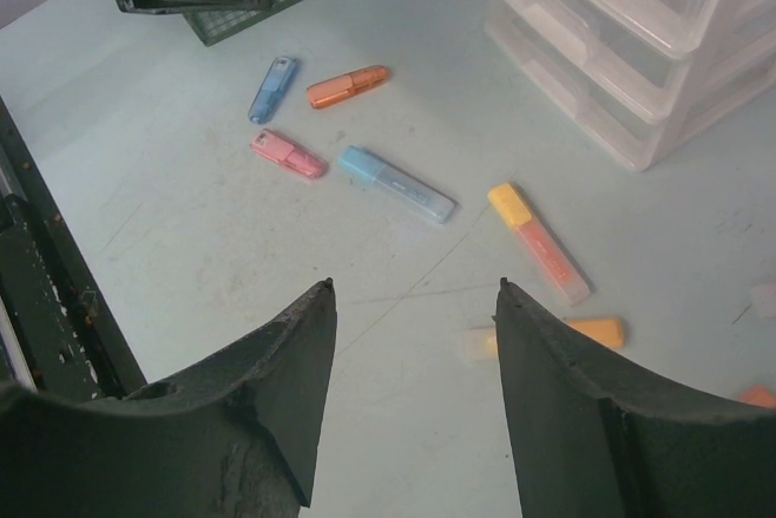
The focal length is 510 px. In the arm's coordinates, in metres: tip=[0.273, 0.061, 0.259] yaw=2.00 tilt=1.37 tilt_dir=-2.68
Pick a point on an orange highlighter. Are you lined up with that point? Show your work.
Orange highlighter: pixel (511, 208)
Going straight down, the gripper lands at: (470, 413)
Offset right in the picture ≈ 0.043 m
Offset up in the picture ≈ 0.157 m
Picture right, in the arm's axes = (cos(yaw), sin(yaw)) = (cos(2.00), sin(2.00)) = (-0.416, 0.909)
Picture up, in the arm's axes = (-sin(yaw), cos(yaw)) = (-0.909, -0.416)
Move = offset right × picture right + offset up × picture up = 0.043 × (-0.416, 0.909) + 0.157 × (-0.909, -0.416) = (-0.161, -0.026) m
Target = tip + move = (0.273, 0.061) + (-0.161, -0.026) = (0.112, 0.035) m
Length of the move = √((-0.161)² + (-0.026)²) = 0.163 m
Lined up (within 0.02 m)? 0.163 ≥ 0.02, so no
